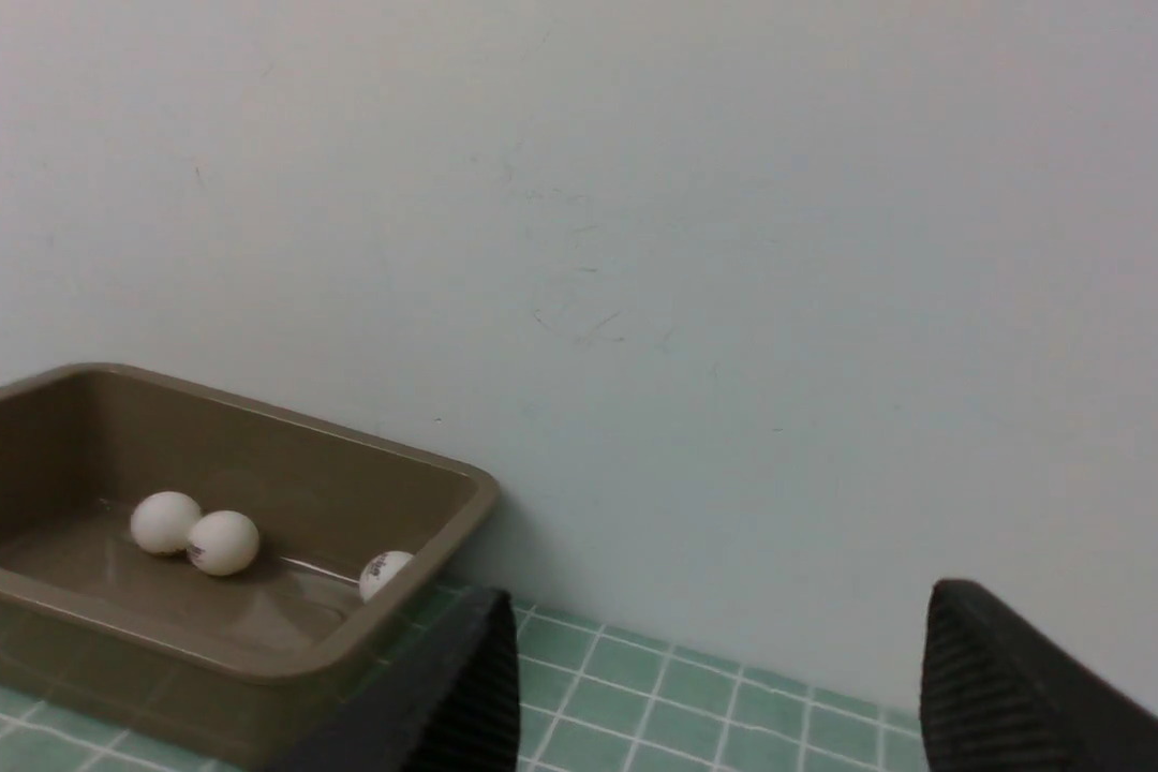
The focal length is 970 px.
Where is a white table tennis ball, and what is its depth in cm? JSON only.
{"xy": [163, 521], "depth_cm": 60.0}
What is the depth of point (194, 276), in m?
0.623
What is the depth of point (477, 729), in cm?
9.5
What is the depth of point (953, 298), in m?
0.540
